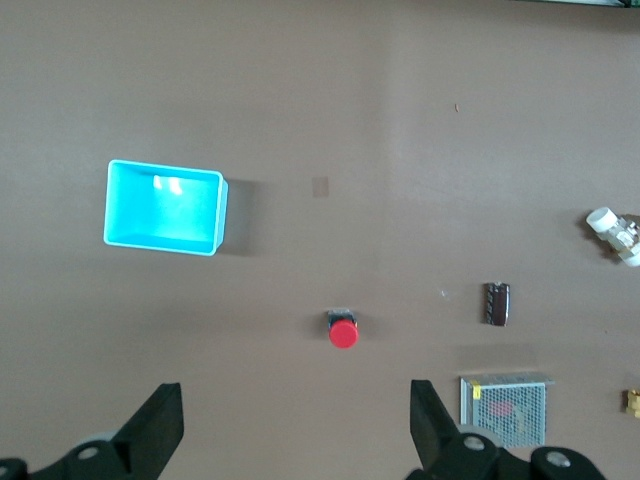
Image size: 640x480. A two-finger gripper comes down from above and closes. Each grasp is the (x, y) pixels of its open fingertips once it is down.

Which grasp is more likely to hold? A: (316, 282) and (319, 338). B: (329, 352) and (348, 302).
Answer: B

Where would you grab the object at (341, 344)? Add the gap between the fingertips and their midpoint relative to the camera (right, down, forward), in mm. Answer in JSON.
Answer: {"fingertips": [[321, 334], [361, 322]], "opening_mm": 59, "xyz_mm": [26, 119, 547]}

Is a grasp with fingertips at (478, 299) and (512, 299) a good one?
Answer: Yes

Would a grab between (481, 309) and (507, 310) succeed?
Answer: Yes

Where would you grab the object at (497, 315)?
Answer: [[480, 303], [510, 304]]

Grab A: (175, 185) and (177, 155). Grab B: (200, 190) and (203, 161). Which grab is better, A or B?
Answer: A

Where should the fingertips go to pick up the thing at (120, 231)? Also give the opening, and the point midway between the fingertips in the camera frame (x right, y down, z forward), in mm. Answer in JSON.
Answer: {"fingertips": [[167, 255], [169, 235]], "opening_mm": 28, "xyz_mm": [-212, 2, 531]}

